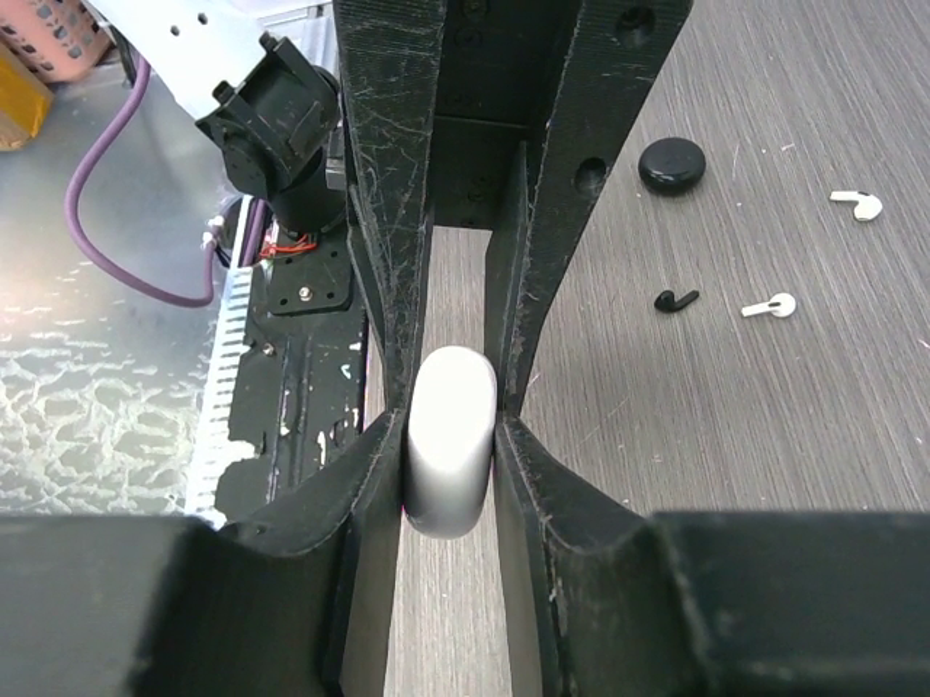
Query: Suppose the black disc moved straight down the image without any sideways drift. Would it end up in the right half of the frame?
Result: yes
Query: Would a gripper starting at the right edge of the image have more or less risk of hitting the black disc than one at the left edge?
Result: more
